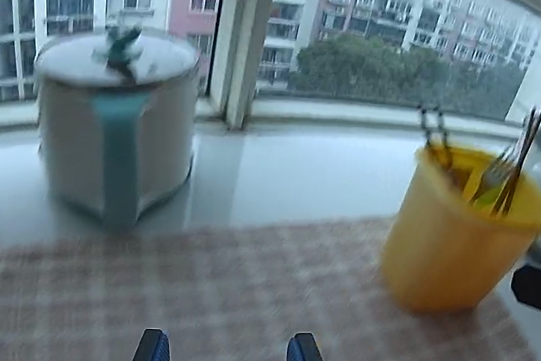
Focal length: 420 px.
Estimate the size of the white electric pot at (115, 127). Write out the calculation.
Physical span ≈ 14.5 cm
Opposite edges: (117, 69), (128, 228)
Span in pixels = √((128 − 117)² + (228 − 69)²) = 159 px
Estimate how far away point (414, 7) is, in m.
0.575
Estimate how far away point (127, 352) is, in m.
0.319
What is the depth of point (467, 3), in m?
0.579
